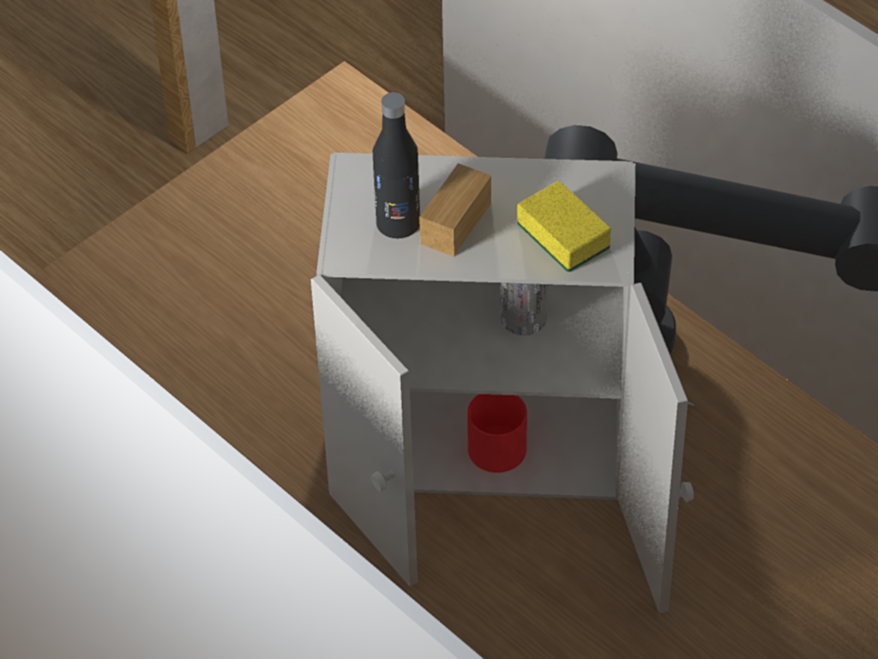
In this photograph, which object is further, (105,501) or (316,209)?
(316,209)

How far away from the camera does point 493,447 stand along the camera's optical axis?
12.252 feet

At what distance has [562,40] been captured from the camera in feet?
14.03

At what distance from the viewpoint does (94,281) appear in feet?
13.27

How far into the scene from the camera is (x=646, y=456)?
3.50 m

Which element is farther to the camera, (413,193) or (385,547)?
(385,547)

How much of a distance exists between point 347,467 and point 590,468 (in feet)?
1.25

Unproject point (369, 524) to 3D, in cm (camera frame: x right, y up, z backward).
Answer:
(-10.0, -27.9, -368.1)

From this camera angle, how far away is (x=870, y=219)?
12.127 ft

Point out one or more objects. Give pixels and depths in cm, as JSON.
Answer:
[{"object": "bottle", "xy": [396, 172], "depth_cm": 334.1}, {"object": "mug", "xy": [496, 432], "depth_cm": 382.5}]

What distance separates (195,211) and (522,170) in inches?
31.49

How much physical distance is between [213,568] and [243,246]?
859 millimetres

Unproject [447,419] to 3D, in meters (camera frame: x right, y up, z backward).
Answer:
(0.012, -0.134, -3.847)

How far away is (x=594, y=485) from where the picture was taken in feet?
12.35

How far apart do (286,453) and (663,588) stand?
61.6cm

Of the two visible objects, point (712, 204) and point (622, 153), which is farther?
point (622, 153)

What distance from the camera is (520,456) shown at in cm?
377.8

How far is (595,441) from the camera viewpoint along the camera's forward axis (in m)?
3.81
